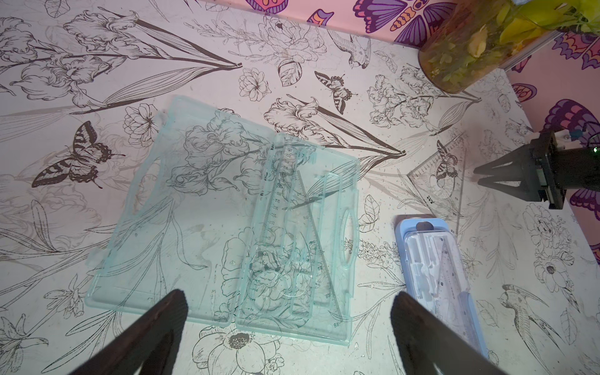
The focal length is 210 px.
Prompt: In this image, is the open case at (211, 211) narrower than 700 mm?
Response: yes

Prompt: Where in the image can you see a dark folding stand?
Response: I don't see a dark folding stand.

